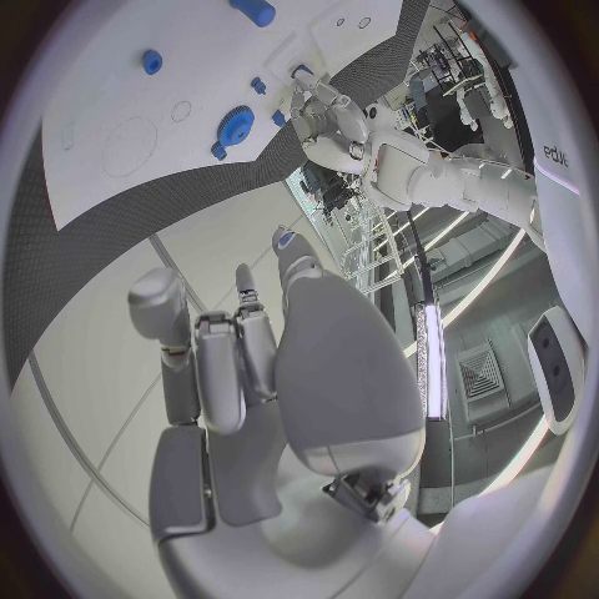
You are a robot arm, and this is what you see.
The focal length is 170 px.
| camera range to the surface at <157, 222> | 25.3 centimetres |
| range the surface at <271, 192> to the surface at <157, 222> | 120.7 centimetres |
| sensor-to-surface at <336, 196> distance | 204.8 centimetres |
